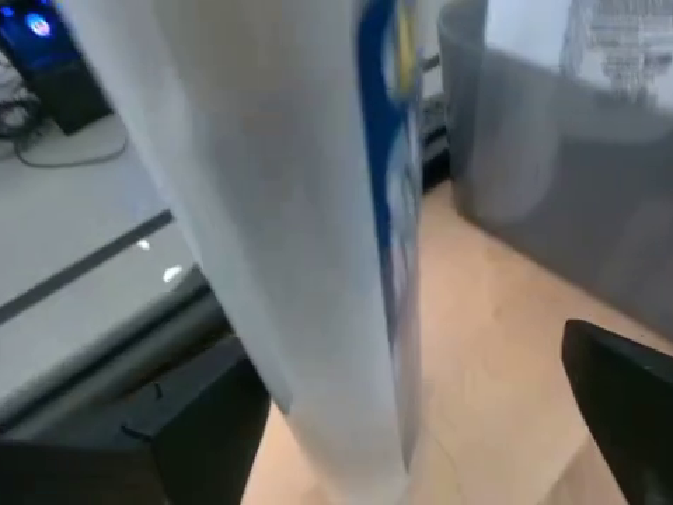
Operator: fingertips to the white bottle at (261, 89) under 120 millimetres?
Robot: yes
